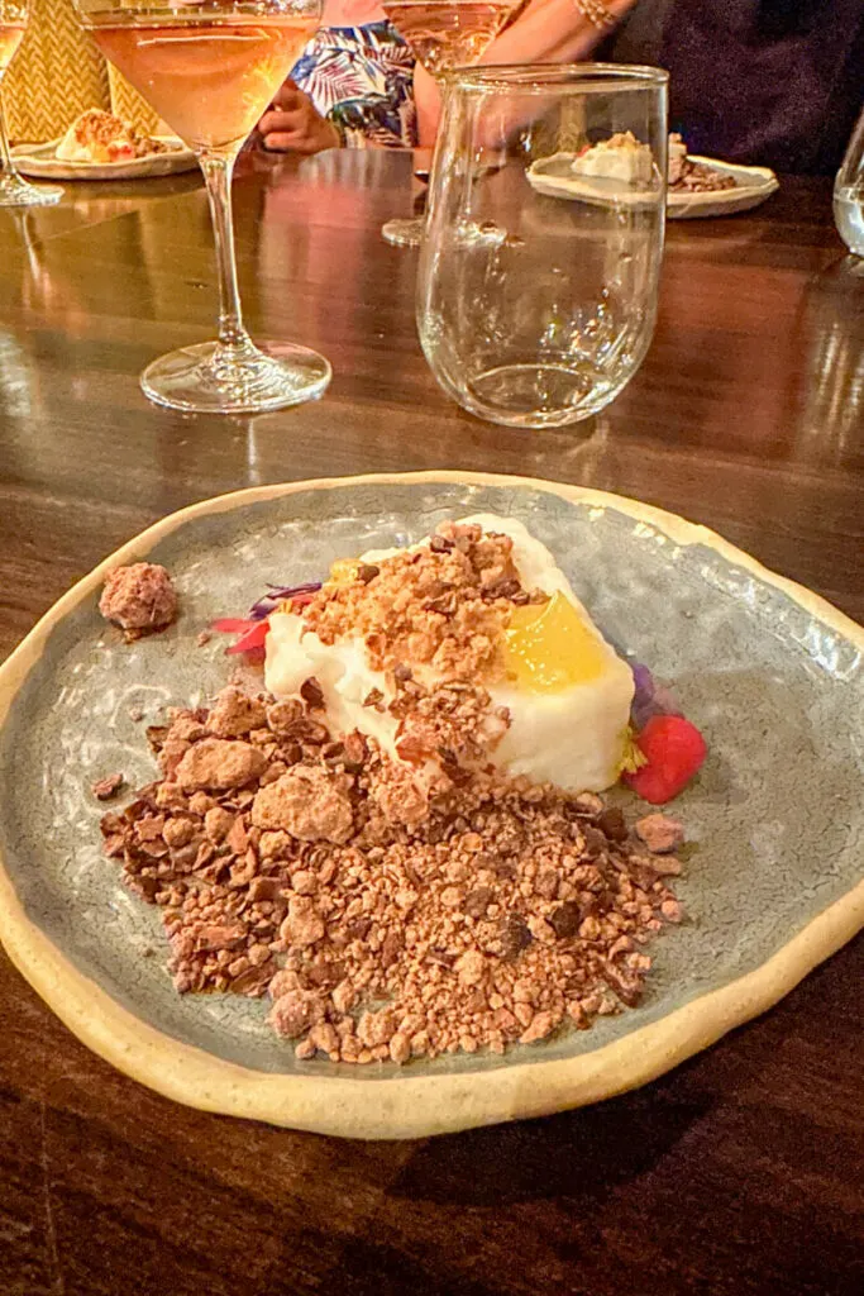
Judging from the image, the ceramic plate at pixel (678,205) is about 0.7 ft long.
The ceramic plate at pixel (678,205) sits 4.2 ft from the camera.
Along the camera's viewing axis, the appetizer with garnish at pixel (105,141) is 5.0 ft out.
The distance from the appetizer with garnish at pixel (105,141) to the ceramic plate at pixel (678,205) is 2.0 ft.
